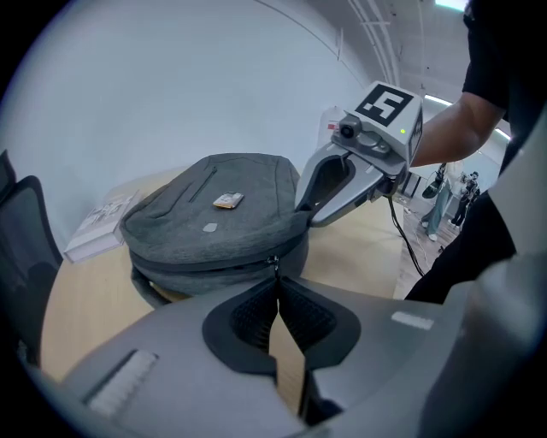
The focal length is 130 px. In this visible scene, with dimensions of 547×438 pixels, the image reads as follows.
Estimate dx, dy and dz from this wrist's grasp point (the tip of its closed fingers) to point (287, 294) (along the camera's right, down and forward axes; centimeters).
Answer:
(0.2, 0.6, -2.0)

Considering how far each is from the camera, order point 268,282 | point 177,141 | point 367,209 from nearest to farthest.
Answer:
1. point 268,282
2. point 367,209
3. point 177,141

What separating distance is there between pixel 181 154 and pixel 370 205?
3.076 feet

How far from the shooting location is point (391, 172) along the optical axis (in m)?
0.11

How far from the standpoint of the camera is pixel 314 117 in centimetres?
108.0

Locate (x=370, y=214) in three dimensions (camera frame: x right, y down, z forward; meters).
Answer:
(0.260, -0.006, 0.304)

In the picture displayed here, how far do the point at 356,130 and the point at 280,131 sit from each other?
102.4 cm

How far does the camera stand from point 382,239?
0.22m

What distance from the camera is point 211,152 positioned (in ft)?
2.37

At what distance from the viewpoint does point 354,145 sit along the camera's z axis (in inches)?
5.34

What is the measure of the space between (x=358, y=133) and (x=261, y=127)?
3.035 ft

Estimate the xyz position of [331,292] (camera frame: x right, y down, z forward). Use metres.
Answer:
(0.036, 0.049, 0.072)

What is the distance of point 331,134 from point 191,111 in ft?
4.13

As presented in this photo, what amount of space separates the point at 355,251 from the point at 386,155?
0.16 meters

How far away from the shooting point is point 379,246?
0.21m

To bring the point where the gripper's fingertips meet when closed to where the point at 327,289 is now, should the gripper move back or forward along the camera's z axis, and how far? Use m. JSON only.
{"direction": "back", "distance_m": 0.032}

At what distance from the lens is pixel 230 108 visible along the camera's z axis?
0.64 m

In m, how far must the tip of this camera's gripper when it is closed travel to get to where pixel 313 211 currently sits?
0.08

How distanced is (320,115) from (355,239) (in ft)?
4.76

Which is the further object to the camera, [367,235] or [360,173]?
[367,235]

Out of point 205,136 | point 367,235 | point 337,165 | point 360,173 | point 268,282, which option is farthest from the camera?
point 205,136

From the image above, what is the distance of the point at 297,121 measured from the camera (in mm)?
992

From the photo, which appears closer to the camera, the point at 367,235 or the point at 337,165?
the point at 337,165

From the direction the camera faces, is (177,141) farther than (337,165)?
Yes

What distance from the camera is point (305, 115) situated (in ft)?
3.31

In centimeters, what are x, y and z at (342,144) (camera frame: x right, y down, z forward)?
(9.0, -9.7, 14.8)

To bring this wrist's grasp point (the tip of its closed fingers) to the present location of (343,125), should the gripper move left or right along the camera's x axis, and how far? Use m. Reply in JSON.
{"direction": "right", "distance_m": 0.076}
